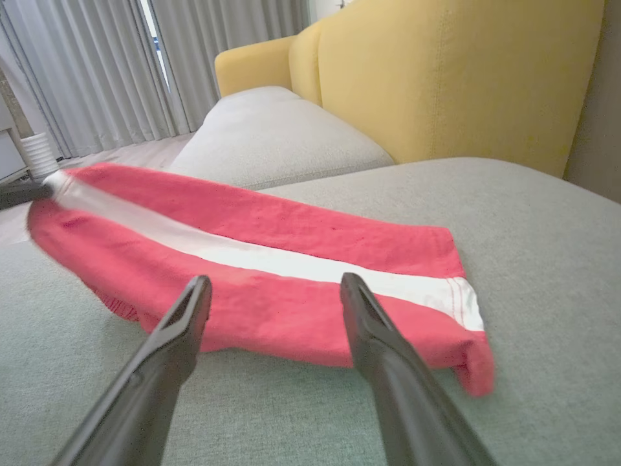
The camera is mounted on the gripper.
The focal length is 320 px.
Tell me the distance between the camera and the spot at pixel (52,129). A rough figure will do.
Approximately 3229 mm
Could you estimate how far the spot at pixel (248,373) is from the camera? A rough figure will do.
Approximately 193 mm
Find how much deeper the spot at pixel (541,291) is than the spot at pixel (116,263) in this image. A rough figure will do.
Approximately 38 mm
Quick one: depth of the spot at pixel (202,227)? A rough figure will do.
Approximately 246 mm
